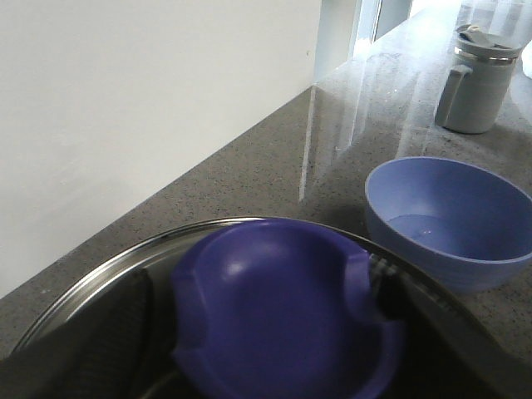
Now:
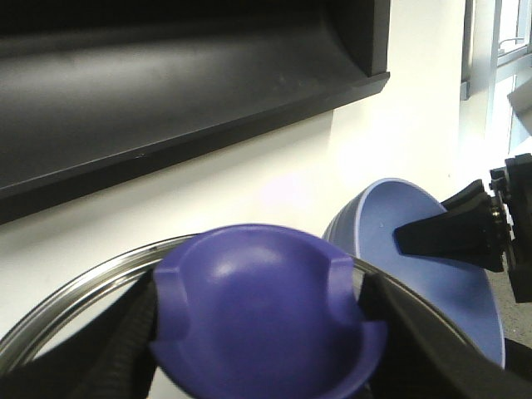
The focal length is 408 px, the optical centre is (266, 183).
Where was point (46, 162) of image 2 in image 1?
out of view
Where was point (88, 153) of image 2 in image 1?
out of view
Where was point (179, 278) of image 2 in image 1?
moved
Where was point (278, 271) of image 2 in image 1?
moved
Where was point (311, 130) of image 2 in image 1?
out of view
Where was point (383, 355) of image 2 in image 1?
on the gripper
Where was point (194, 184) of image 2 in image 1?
out of view
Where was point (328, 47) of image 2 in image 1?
out of view
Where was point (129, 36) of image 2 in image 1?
out of view
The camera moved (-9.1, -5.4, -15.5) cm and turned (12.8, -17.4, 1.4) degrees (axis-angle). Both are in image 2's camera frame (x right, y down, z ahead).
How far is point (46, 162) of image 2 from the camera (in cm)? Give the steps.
Match in image 1: out of view, so can't triangulate
Estimated depth ≈ 24.1 cm
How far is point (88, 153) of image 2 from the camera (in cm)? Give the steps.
Match in image 1: out of view, so can't triangulate
Estimated depth ≈ 25.6 cm
